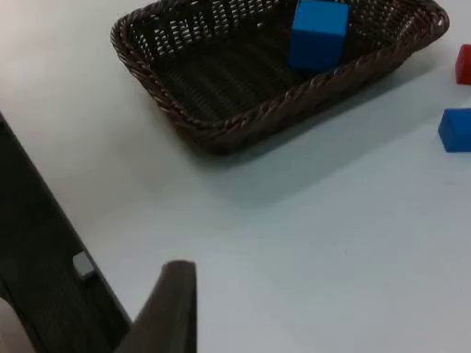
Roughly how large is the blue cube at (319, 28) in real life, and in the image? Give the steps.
Real span ≈ 7.0 cm
Edges: (313, 72), (323, 1)
Apparent span = √((323 - 313)² + (72 - 1)²) = 72 px
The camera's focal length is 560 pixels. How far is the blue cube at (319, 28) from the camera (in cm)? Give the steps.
Distance from the camera = focal length × real span / apparent span = 560 × 7.0 / 72 = 54.4 cm
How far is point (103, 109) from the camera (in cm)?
56.8
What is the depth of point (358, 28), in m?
0.624
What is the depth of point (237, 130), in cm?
46.3
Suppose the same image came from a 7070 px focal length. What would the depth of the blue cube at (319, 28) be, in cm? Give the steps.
Distance from the camera = focal length × real span / apparent span = 7070 × 7.0 / 72 = 687.4 cm
